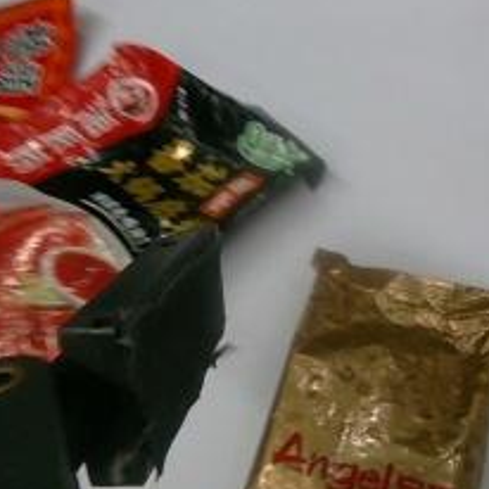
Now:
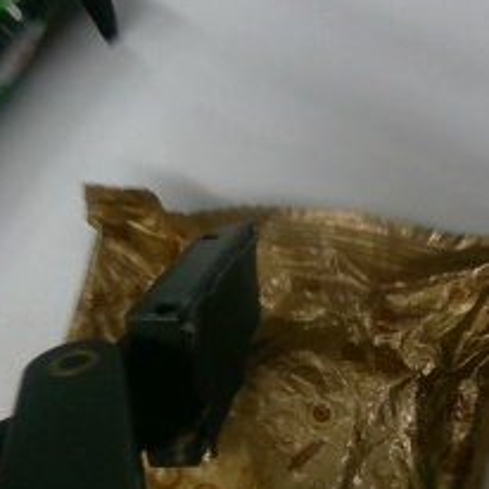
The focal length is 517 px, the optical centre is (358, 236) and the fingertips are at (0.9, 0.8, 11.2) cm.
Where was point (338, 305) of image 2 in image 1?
[425, 321]
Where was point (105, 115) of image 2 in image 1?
[306, 225]
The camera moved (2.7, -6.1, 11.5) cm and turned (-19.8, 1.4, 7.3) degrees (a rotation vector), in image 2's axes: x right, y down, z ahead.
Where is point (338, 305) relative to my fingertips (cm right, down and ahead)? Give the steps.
Match in image 1: (425, 321)
Lens distortion: small
Without the rotation = (425, 321) rotated by (19.8, -1.4, -7.3) degrees = (411, 133)
Parallax in y = 133 − 305 = -172 px
Pixels from centre = 133 − 236 = -103 px
Depth = (focal length × move down − pixels from centre × move ahead) ÷ parallax = (517 × (-6.1) − (-103) × 11.5) ÷ (-172) = (-3153.7 − (-1184.5)) ÷ (-172) = -1969.2 ÷ (-172) = 11.4 cm
Right of the camera = (x − centre x) × depth ÷ focal length = (338 − 358) × 11.4 ÷ 517 = -0.4 cm
Down from the camera = (y − centre y) × depth ÷ focal length = (305 − 236) × 11.4 ÷ 517 = 1.5 cm
Offset = (right, down, depth) − fingertips = (-0.4, 1.5, 11.4) − (0.9, 0.8, 11.2) = (-1.3, 0.7, 0.2) cm
Is that point where the fingertips would close? yes
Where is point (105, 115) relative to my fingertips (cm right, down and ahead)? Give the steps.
Match in image 1: (306, 225)
Lens distortion: small
Without the rotation = (306, 225) rotated by (19.8, -1.4, -7.3) degrees = (276, 46)
Parallax in x = 276 − 105 = 171 px
Pixels from centre = 276 − 358 = -82 px
Depth = (focal length × move right − pixels from centre × move ahead) ÷ parallax = (517 × 2.7 − (-82) × 11.5) ÷ 171 = (1395.9 − (-943)) ÷ 171 = 2338.9 ÷ 171 = 13.7 cm
Right of the camera = (x − centre x) × depth ÷ focal length = (105 − 358) × 13.7 ÷ 517 = -6.7 cm
Down from the camera = (y − centre y) × depth ÷ focal length = (115 − 236) × 13.7 ÷ 517 = -3.2 cm
Offset = (right, down, depth) − fingertips = (-6.7, -3.2, 13.7) − (0.9, 0.8, 11.2) = (-7.6, -4.0, 2.5) cm
Is that point where the fingertips would close? no
